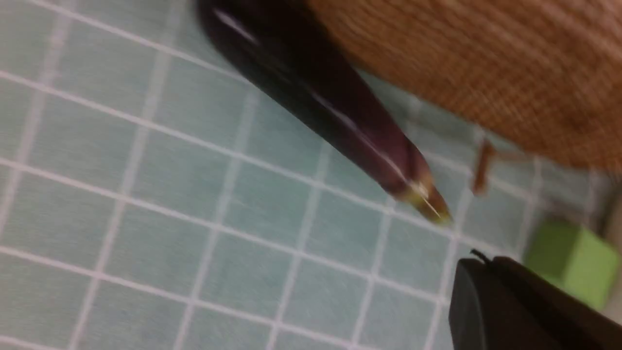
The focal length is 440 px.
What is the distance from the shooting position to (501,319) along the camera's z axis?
88 millimetres

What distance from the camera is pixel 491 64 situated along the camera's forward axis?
185mm

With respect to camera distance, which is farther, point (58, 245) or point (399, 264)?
point (399, 264)

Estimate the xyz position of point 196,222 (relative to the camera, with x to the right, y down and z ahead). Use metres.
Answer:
(-0.064, 0.023, 0.236)

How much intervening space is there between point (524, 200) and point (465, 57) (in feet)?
0.504

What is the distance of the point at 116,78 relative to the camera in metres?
0.229

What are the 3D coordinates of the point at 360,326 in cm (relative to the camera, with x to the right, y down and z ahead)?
(2.7, 8.7, 26.1)

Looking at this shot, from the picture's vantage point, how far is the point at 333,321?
0.256 metres

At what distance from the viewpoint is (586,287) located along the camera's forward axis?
0.872ft

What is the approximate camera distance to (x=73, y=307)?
21.6cm

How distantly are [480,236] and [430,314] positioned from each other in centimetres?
6.1

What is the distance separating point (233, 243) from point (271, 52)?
10.4 cm

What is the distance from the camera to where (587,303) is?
0.265m

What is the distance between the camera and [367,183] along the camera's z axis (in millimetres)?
267

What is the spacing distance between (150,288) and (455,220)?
0.613 ft

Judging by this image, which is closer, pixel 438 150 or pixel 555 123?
pixel 555 123

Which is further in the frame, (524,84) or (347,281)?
(347,281)

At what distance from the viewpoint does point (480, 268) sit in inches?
4.24

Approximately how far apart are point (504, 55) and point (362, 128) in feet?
0.229

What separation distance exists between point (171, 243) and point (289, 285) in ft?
0.227

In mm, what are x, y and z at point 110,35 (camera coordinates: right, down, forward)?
(-106, -75, 229)
